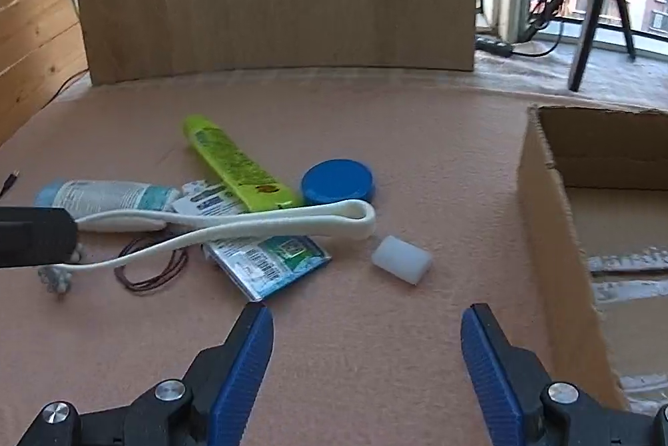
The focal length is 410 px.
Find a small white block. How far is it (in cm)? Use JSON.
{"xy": [401, 259], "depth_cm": 22.6}
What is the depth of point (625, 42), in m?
0.471
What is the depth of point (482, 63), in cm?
44.1
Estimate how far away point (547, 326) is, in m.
0.197
